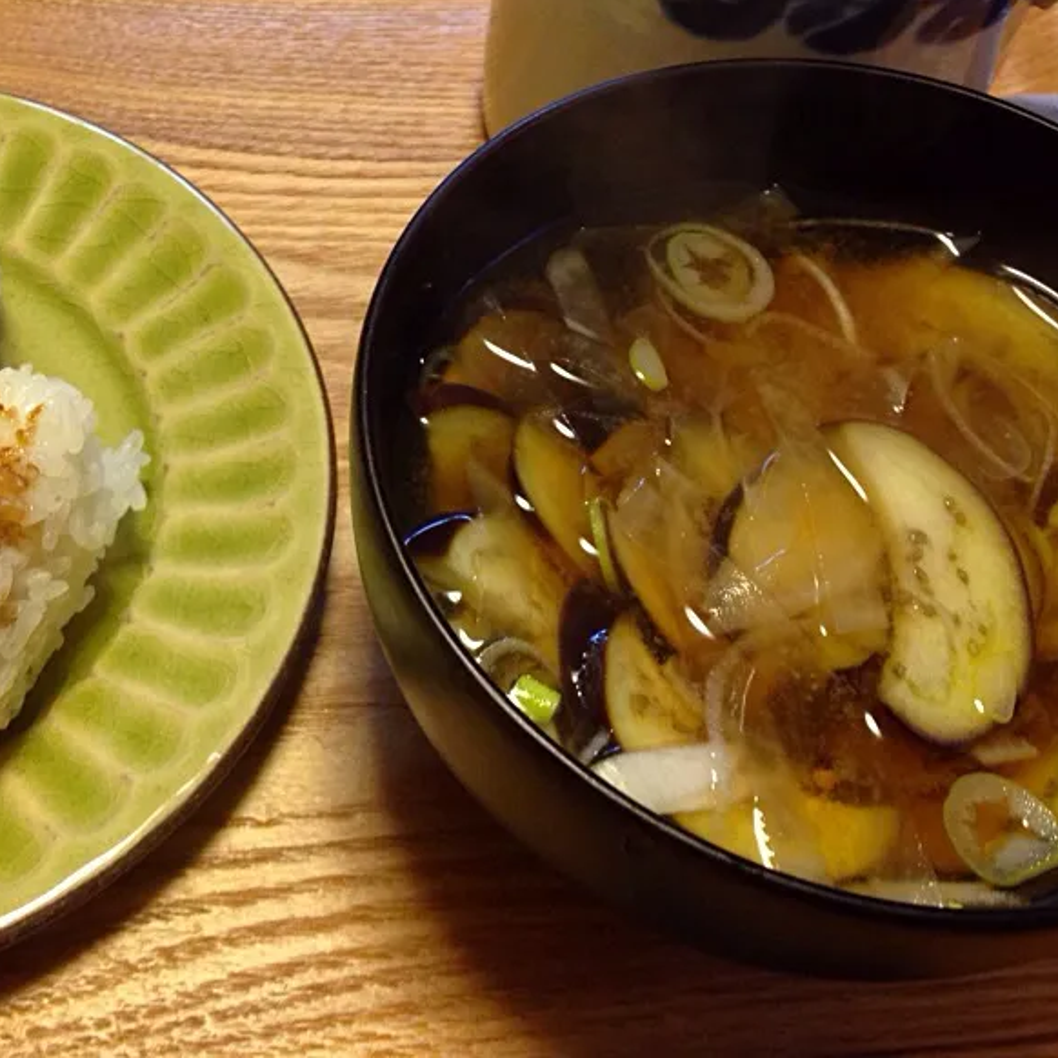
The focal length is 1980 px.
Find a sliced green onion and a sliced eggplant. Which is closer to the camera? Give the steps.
Sliced green onion: pixel (711, 271), depth: about 29.7 cm
Sliced eggplant: pixel (940, 586), depth: about 25.9 cm
Compare the depths: 25.9 < 29.7
Closer to the camera: sliced eggplant
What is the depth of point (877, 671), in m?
0.254
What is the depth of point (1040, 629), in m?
0.260
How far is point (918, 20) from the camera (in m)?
0.293
